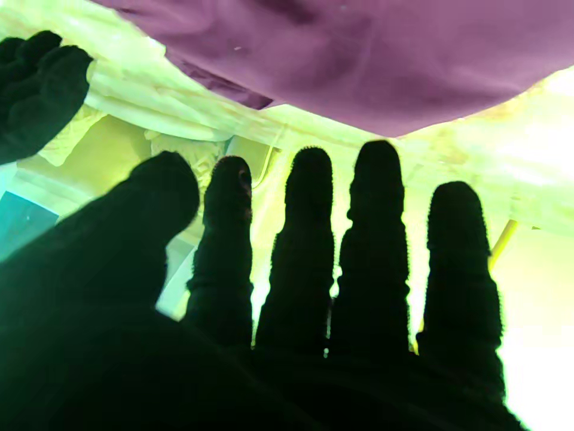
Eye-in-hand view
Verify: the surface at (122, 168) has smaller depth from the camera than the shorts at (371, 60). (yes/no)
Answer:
no
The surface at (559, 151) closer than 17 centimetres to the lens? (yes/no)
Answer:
no
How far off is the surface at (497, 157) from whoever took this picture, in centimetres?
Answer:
27.2 centimetres
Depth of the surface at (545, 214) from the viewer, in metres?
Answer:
0.359 metres
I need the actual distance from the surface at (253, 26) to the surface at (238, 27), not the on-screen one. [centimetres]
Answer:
0.8 centimetres
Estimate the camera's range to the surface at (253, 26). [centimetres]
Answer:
16.4 centimetres
